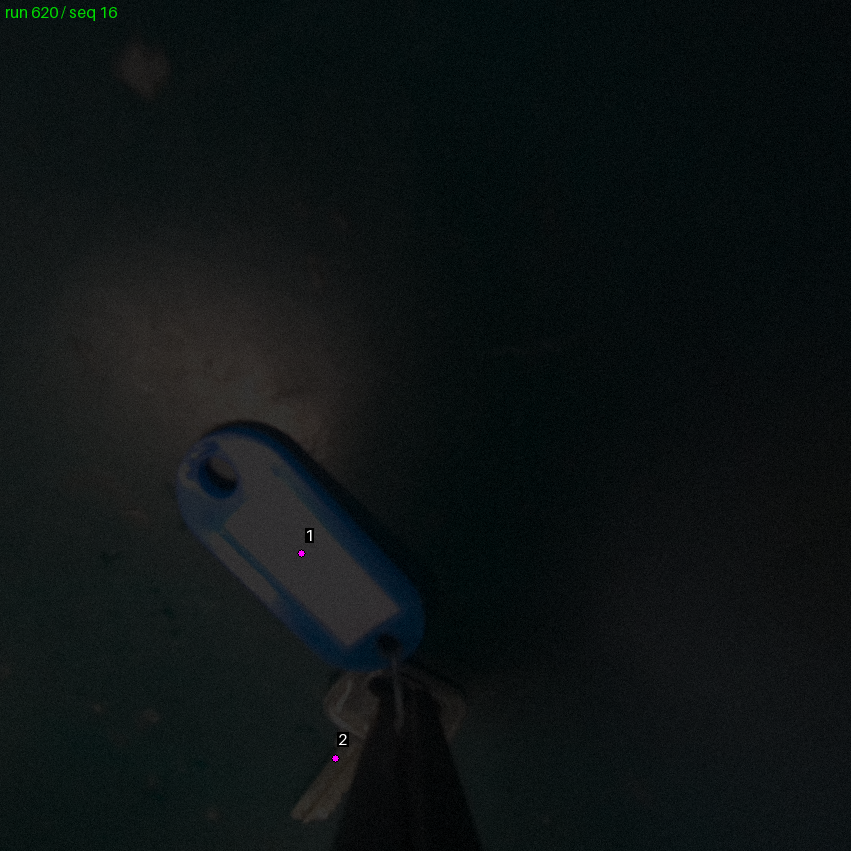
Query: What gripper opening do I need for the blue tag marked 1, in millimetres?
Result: About 23 mm.
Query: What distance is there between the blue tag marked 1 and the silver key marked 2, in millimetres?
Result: About 51 mm.
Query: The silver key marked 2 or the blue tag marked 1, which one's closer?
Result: The blue tag.
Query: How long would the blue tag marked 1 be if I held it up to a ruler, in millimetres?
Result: About 49 mm.
